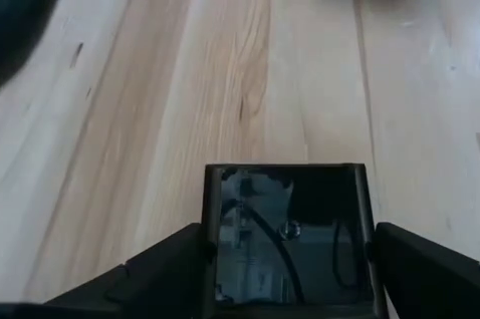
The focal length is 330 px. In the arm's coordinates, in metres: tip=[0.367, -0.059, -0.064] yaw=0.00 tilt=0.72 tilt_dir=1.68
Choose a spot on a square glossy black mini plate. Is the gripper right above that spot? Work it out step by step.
Square glossy black mini plate: pixel (289, 250)
Going straight down, the gripper lands at: (292, 240)
Gap right in the image ≈ 0.000 m
Gap up in the image ≈ -0.005 m
Image right, in the arm's axes = (cos(yaw), sin(yaw)) = (cos(0.00), sin(0.00)) = (1.000, 0.000)
Image up, in the arm's axes = (-sin(yaw), cos(yaw)) = (0.000, 1.000)
Move = gap right · image right + gap up · image up = 0.000 · (1.000, 0.000) + (-0.005) · (0.000, 1.000) = (0.000, -0.005) m
Target = tip + move = (0.367, -0.059) + (0.000, -0.005) = (0.367, -0.064) m
Length of the move = √(0.000² + (-0.005)²) = 0.005 m
Lined up (within 0.02 m)? 0.005 < 0.02, so yes
